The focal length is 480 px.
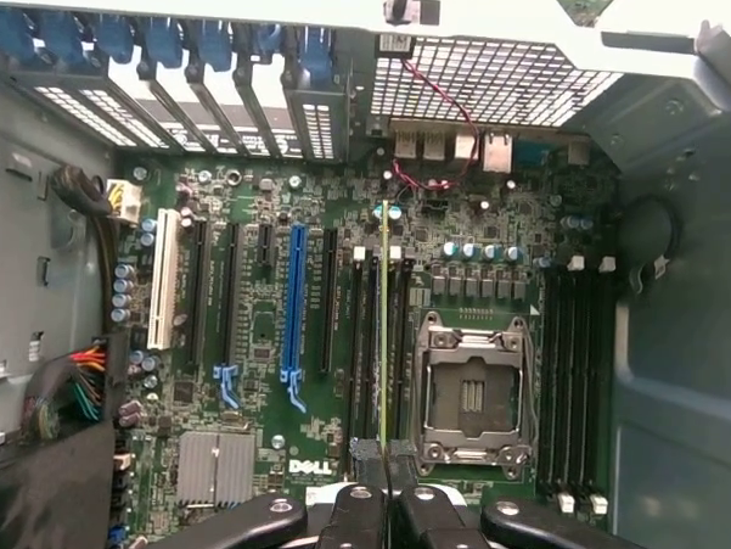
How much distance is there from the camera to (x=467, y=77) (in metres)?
0.224

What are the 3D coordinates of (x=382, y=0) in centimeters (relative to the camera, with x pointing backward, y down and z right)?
(-16.3, -9.4, 0.6)

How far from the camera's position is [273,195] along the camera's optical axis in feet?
1.014

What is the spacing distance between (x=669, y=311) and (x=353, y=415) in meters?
0.192

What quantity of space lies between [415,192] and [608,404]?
0.185m

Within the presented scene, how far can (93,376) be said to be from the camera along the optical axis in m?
0.272

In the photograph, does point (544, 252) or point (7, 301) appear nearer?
point (7, 301)

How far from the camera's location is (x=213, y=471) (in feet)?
0.952

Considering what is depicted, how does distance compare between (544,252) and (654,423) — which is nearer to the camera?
(654,423)

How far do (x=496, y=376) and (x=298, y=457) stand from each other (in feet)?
0.443

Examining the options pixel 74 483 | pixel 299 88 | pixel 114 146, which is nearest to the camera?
pixel 299 88

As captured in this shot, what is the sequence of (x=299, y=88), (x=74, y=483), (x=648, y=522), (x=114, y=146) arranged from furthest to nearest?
1. (x=114, y=146)
2. (x=648, y=522)
3. (x=74, y=483)
4. (x=299, y=88)

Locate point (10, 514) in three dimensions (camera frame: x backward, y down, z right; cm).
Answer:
(-19.0, 9.7, -14.4)

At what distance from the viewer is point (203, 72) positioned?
0.202 m

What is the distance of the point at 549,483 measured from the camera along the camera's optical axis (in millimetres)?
301

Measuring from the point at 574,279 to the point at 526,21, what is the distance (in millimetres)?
189

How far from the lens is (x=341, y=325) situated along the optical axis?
305mm

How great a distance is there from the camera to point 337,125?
242mm

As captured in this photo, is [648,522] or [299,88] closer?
[299,88]

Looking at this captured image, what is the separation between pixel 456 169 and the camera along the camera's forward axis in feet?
1.005

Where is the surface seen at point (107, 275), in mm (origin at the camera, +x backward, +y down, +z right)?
(-297, 1, -162)

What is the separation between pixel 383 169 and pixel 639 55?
0.525ft

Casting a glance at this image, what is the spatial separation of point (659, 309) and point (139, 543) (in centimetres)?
34.2
